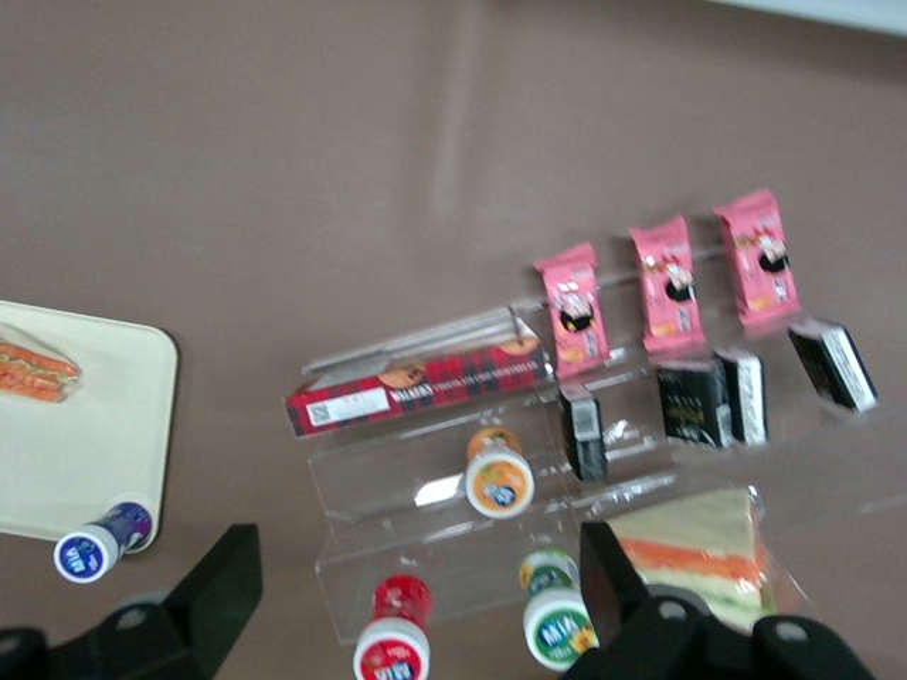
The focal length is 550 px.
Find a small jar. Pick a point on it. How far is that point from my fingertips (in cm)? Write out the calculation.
Where the fingertips would meet: pixel (425, 528), depth ≈ 15.5 cm
Small jar: pixel (391, 650), depth ≈ 39.3 cm
Ahead = object depth - fingertip depth = 39.3 - 15.5 = 23.8 cm
Right of the fingertips ≈ -4.0 cm
Down from the fingertips ≈ 17.2 cm
Total distance = √(ahead² + right² + down²) = √(23.8² + (-4.0)² + 17.2²) = 29.6 cm
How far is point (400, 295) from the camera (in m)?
0.60
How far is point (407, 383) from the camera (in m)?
0.49
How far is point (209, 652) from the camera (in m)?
0.11
